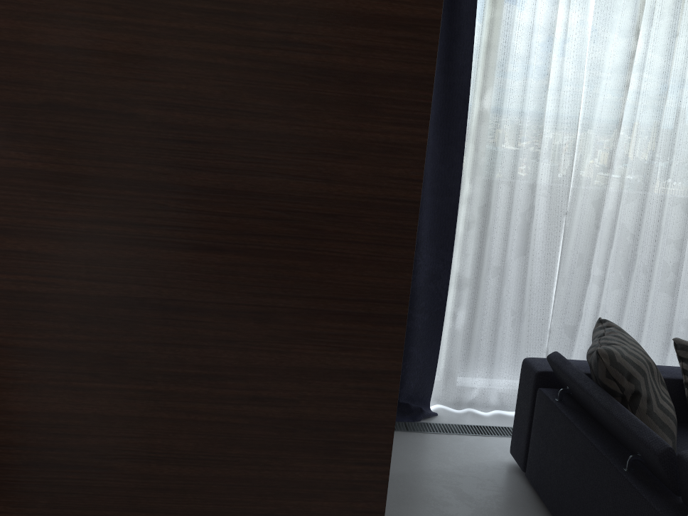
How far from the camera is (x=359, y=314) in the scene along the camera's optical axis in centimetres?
152

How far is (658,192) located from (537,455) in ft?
5.19

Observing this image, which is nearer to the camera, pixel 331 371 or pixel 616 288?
pixel 331 371

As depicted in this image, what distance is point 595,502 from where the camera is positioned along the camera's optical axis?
2.22m

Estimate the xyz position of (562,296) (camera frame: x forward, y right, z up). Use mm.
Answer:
(3409, 1178, -206)

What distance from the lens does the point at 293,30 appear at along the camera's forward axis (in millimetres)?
1370

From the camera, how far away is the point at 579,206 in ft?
10.9

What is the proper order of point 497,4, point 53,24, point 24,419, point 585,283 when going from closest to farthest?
point 53,24 < point 24,419 < point 497,4 < point 585,283

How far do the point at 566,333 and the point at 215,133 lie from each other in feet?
8.57

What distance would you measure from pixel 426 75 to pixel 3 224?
1010 mm

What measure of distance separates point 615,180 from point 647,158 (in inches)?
7.5

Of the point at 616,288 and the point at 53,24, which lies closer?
the point at 53,24

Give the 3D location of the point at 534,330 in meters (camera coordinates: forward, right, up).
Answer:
(3.42, 1.02, -0.39)

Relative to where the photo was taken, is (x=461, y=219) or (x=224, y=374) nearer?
(x=224, y=374)

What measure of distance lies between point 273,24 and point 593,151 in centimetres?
242

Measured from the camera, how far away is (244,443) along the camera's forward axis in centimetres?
156

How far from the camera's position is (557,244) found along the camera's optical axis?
3.32 m

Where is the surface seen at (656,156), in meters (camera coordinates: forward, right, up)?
(3.30, 1.66, 0.54)

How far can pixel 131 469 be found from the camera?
155cm

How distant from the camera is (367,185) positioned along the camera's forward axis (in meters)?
1.46

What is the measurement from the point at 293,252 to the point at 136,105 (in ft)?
1.59

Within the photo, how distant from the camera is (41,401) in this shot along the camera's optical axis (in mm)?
1493

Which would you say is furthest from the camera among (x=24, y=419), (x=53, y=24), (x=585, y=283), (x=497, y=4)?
(x=585, y=283)
